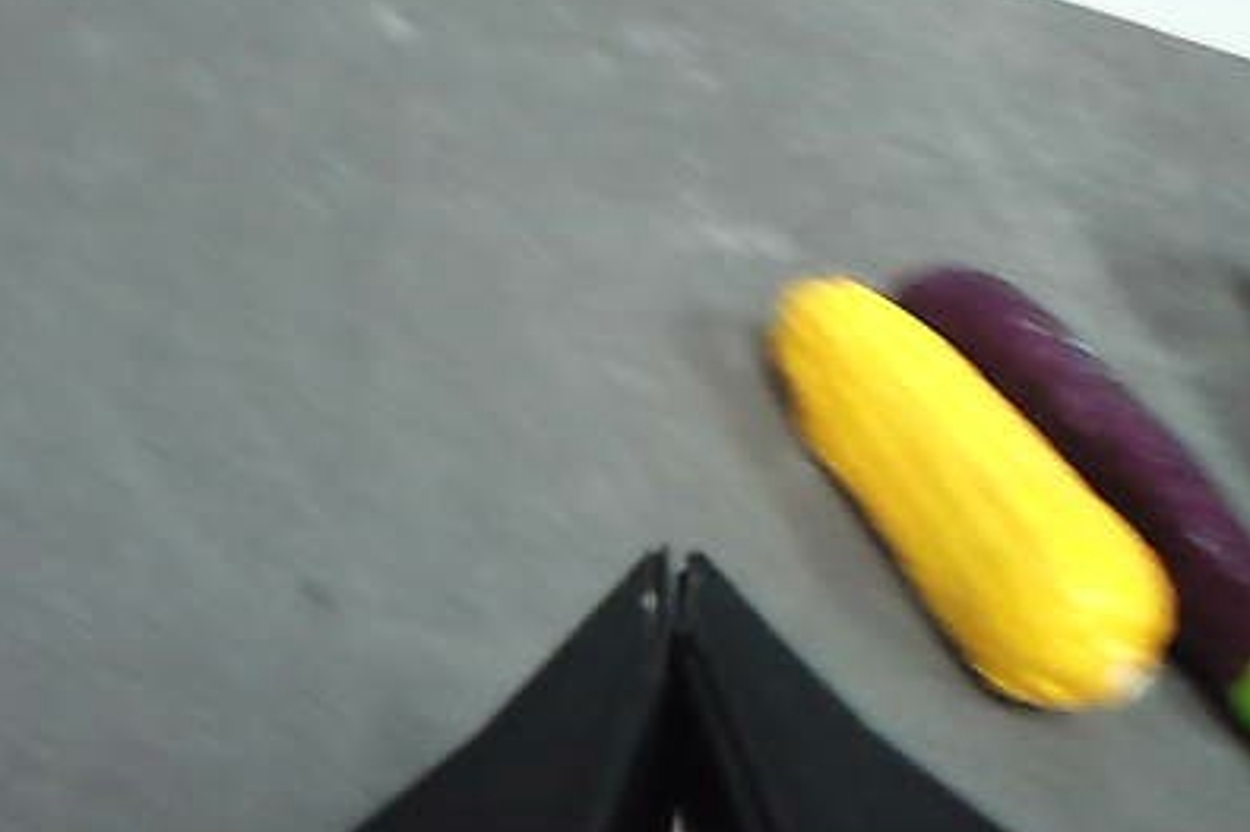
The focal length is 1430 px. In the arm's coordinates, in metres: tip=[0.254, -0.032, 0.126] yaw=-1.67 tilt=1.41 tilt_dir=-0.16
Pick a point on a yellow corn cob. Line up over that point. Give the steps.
Yellow corn cob: at (966, 491)
Where the gripper would land: below the image
Error right in the image ≈ 0.099 m
Error up in the image ≈ 0.158 m
Image right, in the arm's axes = (cos(yaw), sin(yaw)) = (cos(-1.67), sin(-1.67)) = (-0.099, -0.995)
Image up, in the arm's axes = (-sin(yaw), cos(yaw)) = (0.995, -0.099)
Move = error right × image right + error up × image up = 0.099 × (-0.099, -0.995) + 0.158 × (0.995, -0.099) = (0.147, -0.114) m
Target = tip + move = (0.254, -0.032) + (0.147, -0.114) = (0.401, -0.146) m
Distance to move = √(0.147² + (-0.114)²) = 0.186 m
Already lined up (within 0.02 m)? 0.186 ≥ 0.02, so no
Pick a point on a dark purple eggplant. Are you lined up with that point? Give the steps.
Dark purple eggplant: at (1128, 479)
Where the gripper would land: below the image
Error right in the image ≈ 0.148 m
Error up in the image ≈ 0.184 m
Image right, in the arm's axes = (cos(yaw), sin(yaw)) = (cos(-1.67), sin(-1.67)) = (-0.099, -0.995)
Image up, in the arm's axes = (-sin(yaw), cos(yaw)) = (0.995, -0.099)
Move = error right × image right + error up × image up = 0.148 × (-0.099, -0.995) + 0.184 × (0.995, -0.099) = (0.168, -0.165) m
Target = tip + move = (0.254, -0.032) + (0.168, -0.165) = (0.422, -0.197) m
Distance to move = √(0.168² + (-0.165)²) = 0.235 m
Lined up (within 0.02 m)? 0.235 ≥ 0.02, so no
